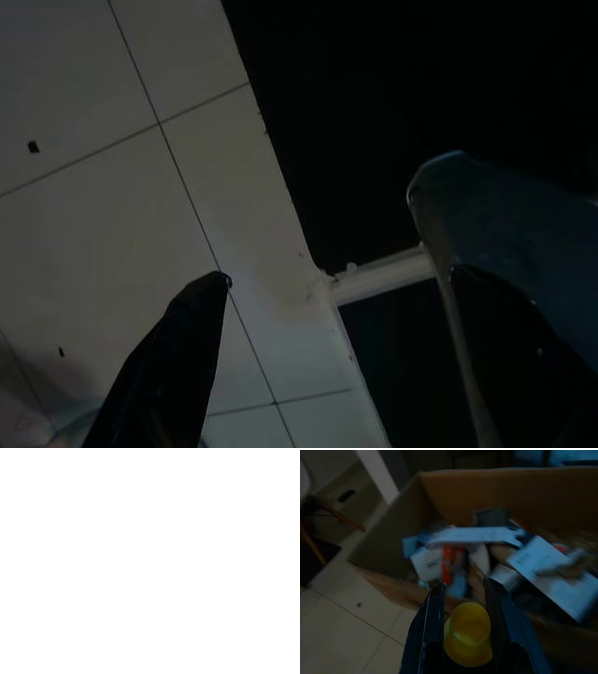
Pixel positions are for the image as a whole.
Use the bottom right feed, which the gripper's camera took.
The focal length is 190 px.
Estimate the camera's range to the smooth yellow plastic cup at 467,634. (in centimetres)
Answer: 9.2 cm
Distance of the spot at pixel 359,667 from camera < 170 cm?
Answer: Yes
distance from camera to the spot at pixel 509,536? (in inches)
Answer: 10.8 in
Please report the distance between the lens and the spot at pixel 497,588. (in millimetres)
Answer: 92 mm
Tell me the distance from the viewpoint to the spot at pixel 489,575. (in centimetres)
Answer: 27.2 cm
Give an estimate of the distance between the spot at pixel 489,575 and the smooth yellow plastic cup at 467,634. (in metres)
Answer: 0.188 m
